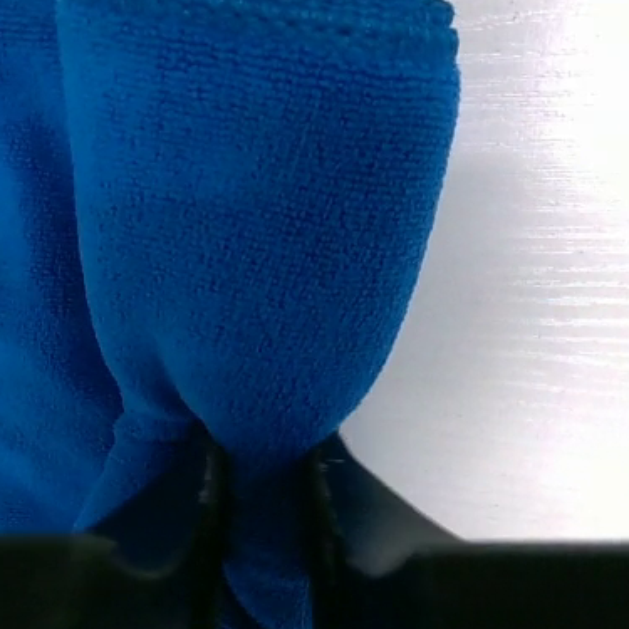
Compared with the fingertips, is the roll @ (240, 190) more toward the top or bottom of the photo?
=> The roll @ (240, 190) is closer to the top edge than the fingertips.
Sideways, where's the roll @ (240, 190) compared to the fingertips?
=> Estimate: 3 mm to the left.
